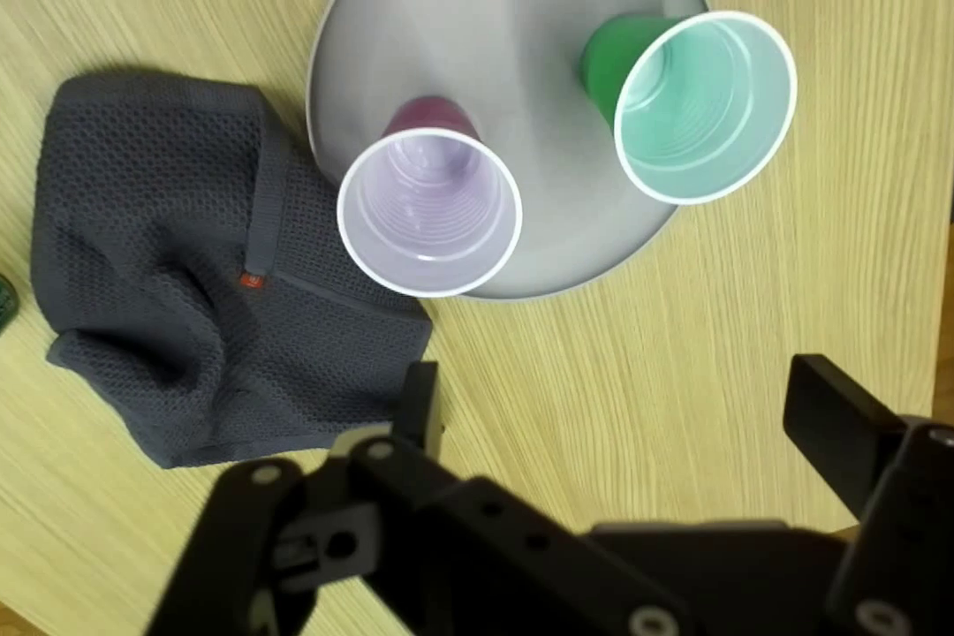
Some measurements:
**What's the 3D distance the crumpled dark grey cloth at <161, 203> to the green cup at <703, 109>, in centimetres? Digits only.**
32.1

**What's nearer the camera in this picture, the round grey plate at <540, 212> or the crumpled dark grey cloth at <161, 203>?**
crumpled dark grey cloth

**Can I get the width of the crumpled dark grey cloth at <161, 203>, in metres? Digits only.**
0.307

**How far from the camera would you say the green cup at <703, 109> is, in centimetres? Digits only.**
37.1

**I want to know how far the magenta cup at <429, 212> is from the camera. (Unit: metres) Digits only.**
0.425

